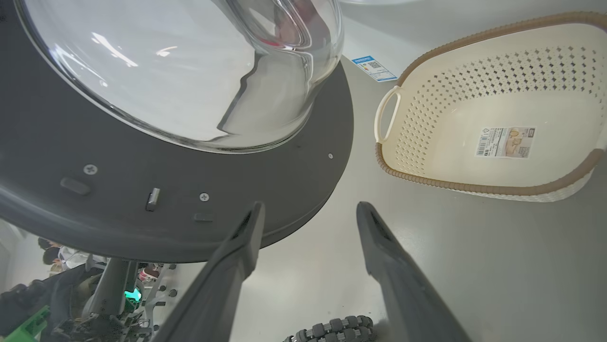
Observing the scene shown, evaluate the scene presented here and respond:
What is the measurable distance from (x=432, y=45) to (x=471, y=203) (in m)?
0.299

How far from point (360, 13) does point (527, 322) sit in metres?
0.559

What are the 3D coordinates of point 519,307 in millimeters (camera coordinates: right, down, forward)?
(331, 177, 340)

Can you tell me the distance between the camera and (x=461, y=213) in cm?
45.0

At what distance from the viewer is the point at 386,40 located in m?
0.437

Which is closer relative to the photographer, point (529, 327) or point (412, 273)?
point (412, 273)

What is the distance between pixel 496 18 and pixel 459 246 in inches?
14.54

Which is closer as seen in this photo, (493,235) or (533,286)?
(533,286)

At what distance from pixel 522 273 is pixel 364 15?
49.6 centimetres

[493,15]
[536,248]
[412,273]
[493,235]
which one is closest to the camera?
[412,273]

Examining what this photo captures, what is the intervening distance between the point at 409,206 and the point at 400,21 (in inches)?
14.64

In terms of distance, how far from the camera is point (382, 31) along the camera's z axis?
0.419m

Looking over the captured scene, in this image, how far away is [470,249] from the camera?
0.421 meters

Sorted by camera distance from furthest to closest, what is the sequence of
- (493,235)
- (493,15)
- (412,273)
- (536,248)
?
(493,235)
(536,248)
(493,15)
(412,273)

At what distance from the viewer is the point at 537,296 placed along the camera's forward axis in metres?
0.327

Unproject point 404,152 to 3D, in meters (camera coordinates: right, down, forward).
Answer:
(0.193, -0.073, 0.440)

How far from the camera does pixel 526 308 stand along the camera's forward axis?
1.091 feet

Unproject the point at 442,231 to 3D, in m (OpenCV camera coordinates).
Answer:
(0.286, 0.082, 0.471)

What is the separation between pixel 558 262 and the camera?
1.042 ft

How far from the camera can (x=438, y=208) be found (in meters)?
0.489

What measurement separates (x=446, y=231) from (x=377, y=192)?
20.6 centimetres

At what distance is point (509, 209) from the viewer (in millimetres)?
385
